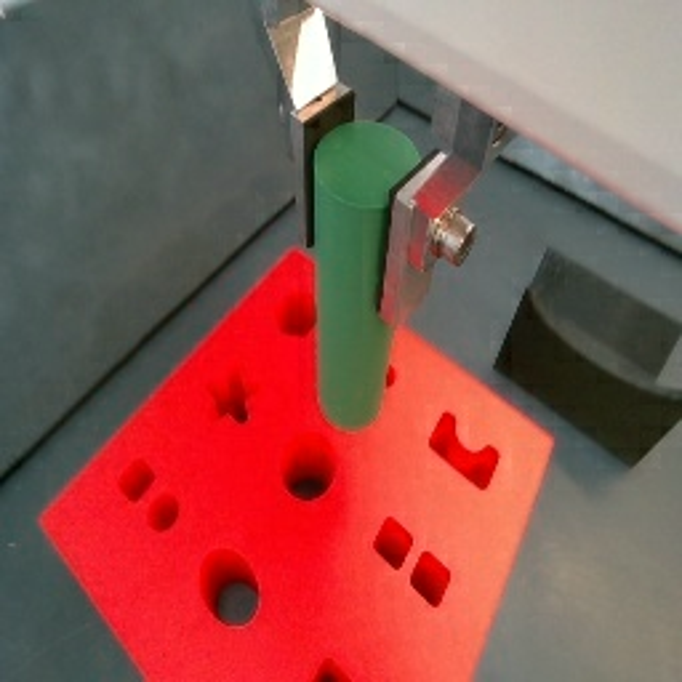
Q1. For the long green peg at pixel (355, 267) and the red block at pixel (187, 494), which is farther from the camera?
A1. the red block

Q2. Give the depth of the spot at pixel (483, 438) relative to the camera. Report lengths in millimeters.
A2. approximately 275 millimeters

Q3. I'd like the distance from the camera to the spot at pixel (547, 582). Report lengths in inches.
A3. approximately 11.1 inches

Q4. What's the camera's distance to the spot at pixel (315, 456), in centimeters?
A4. approximately 28.4 centimeters

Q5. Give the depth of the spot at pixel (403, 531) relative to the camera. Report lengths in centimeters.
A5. approximately 24.6 centimeters

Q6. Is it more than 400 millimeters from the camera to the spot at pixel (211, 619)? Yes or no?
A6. no

